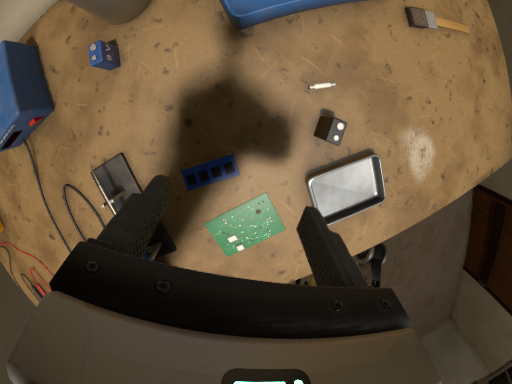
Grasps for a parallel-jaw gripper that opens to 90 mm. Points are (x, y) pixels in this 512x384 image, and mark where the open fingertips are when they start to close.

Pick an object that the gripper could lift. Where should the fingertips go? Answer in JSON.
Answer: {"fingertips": [[304, 119], [348, 139]]}

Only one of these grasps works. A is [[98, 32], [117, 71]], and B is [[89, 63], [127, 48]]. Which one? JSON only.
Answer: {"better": "B", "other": "blocked"}

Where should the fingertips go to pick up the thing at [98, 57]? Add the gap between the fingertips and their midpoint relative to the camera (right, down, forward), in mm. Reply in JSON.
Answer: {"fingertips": [[88, 62], [128, 49]], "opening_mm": 57, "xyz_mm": [-170, -155, 199]}

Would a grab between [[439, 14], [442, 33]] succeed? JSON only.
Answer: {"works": true}

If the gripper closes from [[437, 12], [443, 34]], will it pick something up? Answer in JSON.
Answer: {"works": true}

